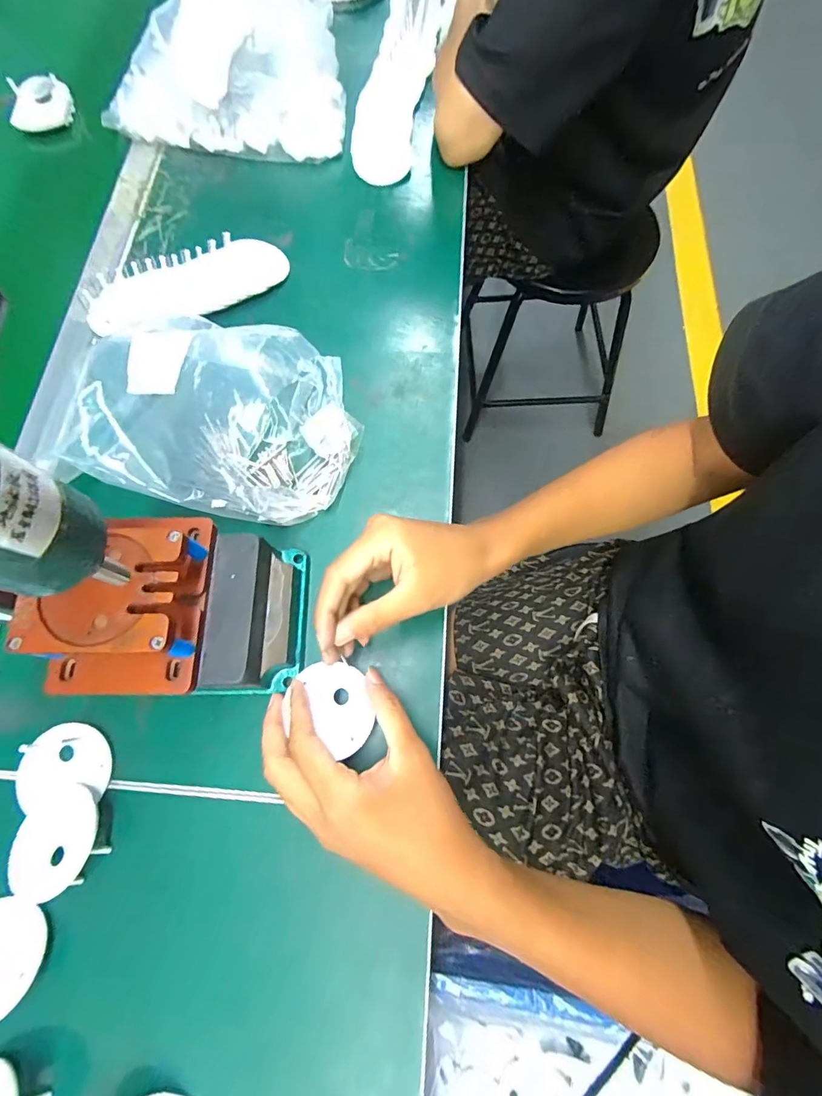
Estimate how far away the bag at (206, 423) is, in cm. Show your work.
Edges: (55, 441), (361, 441)
Actual span ≈ 24.0 cm
Span in pixels = 361 − 55 = 306 px
Focal length ≈ 460 px
Distance from the camera = focal length × actual span ÷ span in pixels = 460 × 24.0 ÷ 306 = 36.1 cm
